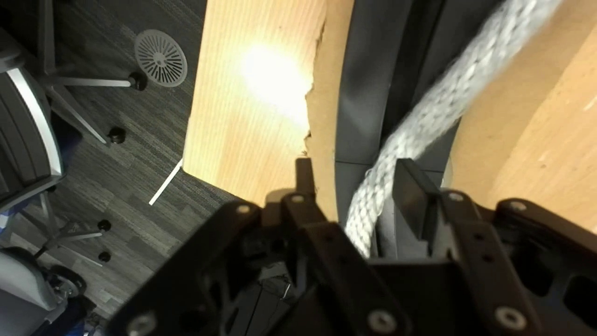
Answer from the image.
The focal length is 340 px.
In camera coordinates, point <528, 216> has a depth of 113 mm.
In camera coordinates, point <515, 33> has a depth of 139 mm.
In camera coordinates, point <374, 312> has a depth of 69 mm.
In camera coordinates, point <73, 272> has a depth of 2656 mm.
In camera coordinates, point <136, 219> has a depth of 2023 mm.
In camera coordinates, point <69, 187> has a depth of 2000 mm.
